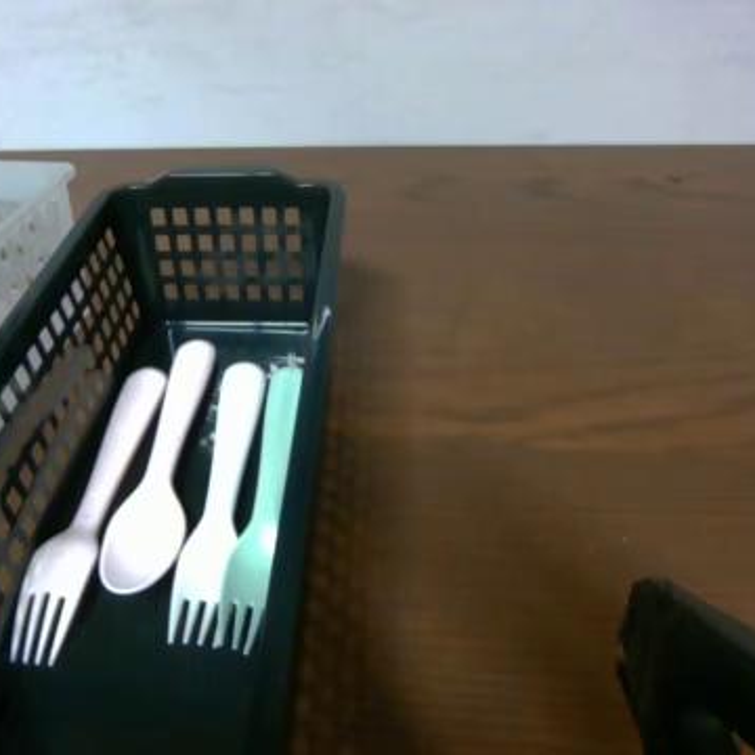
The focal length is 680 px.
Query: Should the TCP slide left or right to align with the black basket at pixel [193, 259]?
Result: Left
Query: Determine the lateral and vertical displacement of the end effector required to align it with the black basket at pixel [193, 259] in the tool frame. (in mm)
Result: Left 59 mm, then down 27 mm
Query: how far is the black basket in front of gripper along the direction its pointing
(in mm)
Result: 296 mm
